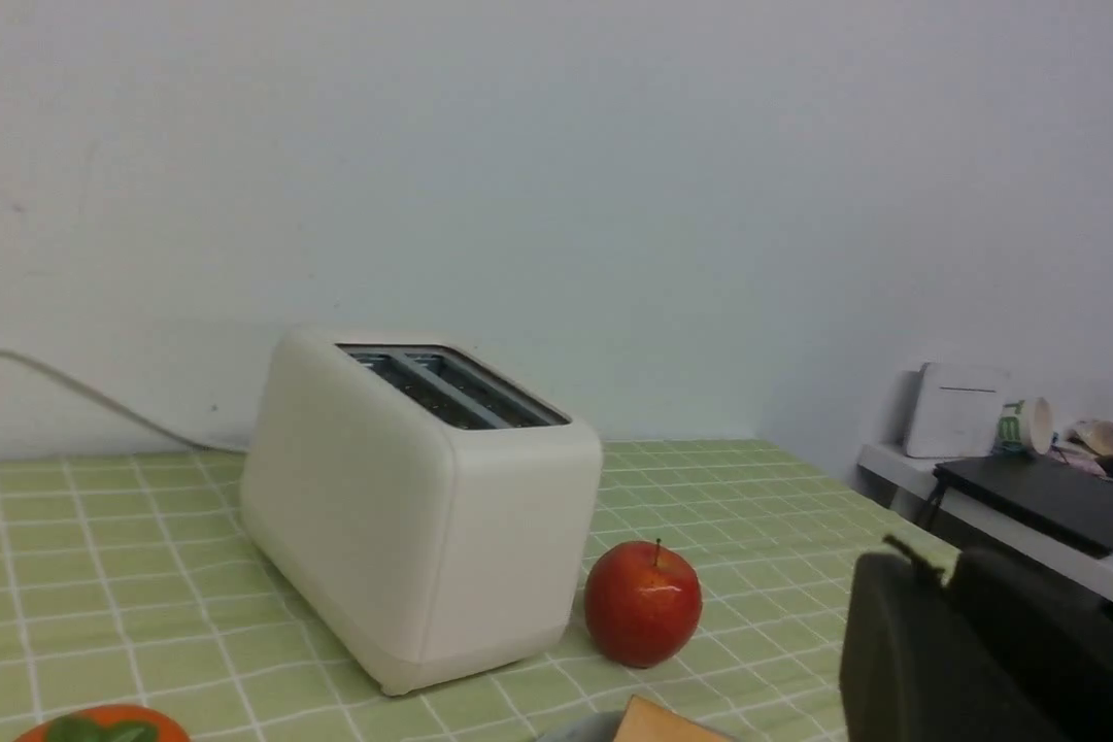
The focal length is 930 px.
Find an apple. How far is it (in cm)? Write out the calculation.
Position in the image: (640, 591)
Opposite edges: (638, 541), (647, 667)
Apparent size = √((647 - 638)² + (667 - 541)²) = 126 px
True size ≈ 8.2 cm
Distance from the camera = focal length · true size / apparent size = 930 · 8.2 / 126 = 60.5 cm
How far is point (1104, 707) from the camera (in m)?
0.086
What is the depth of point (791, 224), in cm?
108.1
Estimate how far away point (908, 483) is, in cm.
136.4
